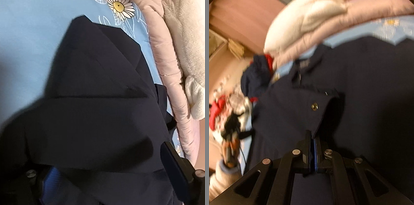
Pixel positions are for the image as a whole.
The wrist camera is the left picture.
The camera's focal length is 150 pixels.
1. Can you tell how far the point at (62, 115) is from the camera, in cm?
11.0 cm
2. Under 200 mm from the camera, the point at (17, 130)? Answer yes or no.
yes
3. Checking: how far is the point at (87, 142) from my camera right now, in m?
0.111 m
